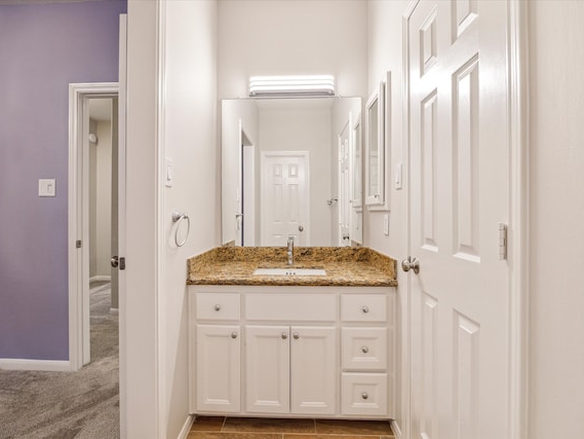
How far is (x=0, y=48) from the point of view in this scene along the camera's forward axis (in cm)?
249

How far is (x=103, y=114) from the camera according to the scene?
5.43 metres

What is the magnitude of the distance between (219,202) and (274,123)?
0.66m

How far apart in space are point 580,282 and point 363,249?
5.79 ft

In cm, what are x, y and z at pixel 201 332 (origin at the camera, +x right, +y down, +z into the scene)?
(-47, 59, 187)

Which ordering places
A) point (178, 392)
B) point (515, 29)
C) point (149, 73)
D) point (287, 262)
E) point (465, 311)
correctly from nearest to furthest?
point (515, 29)
point (465, 311)
point (149, 73)
point (178, 392)
point (287, 262)

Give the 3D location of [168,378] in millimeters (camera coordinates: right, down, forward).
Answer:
(-556, 717, 1605)

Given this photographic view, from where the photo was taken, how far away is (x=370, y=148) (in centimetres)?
232

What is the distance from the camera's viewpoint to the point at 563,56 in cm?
70

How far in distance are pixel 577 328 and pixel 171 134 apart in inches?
60.6

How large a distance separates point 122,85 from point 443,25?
125cm

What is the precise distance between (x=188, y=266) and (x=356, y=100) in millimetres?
1553

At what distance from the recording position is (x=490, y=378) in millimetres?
952

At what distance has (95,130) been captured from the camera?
5.88 metres

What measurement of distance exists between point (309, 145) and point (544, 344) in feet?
6.35

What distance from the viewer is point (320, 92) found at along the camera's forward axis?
2488mm

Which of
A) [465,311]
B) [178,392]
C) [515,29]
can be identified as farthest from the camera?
[178,392]

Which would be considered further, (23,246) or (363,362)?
(23,246)

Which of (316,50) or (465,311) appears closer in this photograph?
(465,311)

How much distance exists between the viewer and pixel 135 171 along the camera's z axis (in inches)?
57.1

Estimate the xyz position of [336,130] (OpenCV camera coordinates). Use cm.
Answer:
(30, -62, 249)

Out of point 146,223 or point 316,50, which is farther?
point 316,50

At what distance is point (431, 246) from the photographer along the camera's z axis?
1386 millimetres
